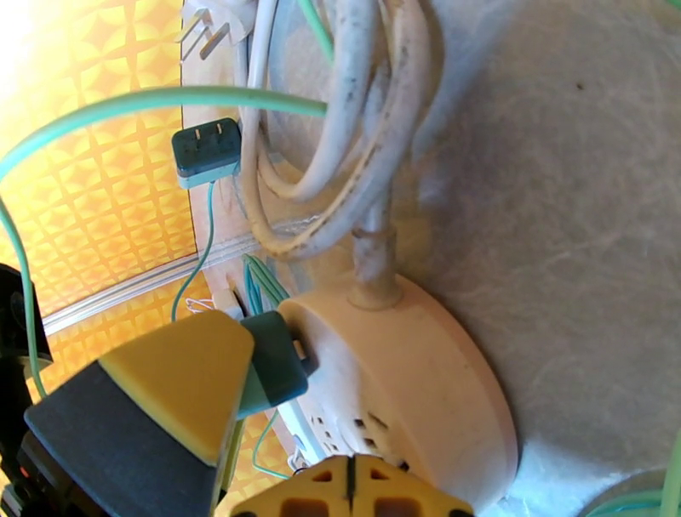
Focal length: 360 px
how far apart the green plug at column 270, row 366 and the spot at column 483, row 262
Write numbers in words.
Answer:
Six centimetres.
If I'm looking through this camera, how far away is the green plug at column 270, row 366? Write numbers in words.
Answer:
Nine centimetres.
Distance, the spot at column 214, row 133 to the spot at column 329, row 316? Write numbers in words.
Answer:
Fifteen centimetres.
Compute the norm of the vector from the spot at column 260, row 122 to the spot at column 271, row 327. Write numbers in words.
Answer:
Ten centimetres.
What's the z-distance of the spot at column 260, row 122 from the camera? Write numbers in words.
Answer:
Fifteen centimetres.
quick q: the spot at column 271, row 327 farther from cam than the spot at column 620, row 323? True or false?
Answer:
True.
